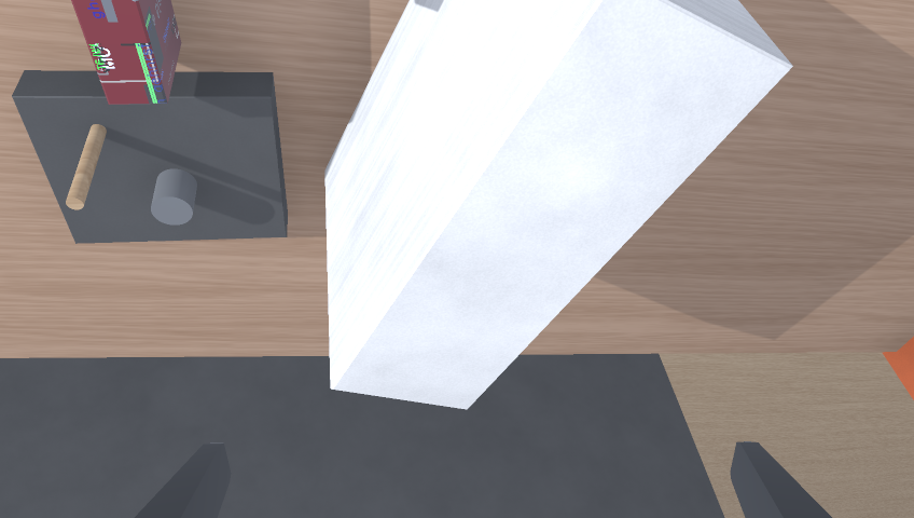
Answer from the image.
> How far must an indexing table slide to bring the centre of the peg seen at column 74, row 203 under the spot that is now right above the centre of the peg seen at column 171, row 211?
approx. 40 millimetres
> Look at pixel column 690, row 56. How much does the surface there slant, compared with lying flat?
approx. 0 degrees
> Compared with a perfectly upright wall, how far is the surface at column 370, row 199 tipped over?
approx. 0 degrees
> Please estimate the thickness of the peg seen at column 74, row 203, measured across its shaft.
approx. 6 millimetres
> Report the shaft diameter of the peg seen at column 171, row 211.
approx. 17 millimetres
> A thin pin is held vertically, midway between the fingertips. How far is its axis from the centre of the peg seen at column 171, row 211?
approx. 134 millimetres
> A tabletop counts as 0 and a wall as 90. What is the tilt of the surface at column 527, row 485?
approx. 90 degrees
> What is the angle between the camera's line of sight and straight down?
approx. 49 degrees
